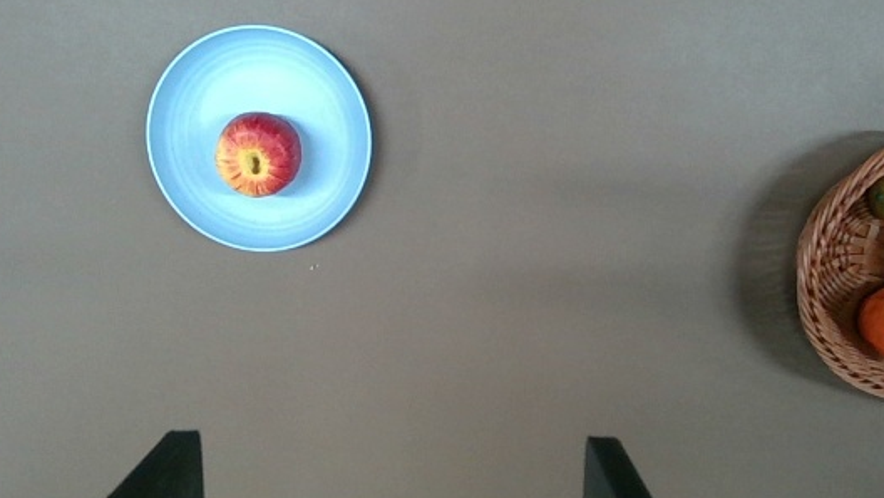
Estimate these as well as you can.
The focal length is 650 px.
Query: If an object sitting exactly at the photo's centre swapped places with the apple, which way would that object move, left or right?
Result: left
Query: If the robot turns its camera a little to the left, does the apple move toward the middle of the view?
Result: yes
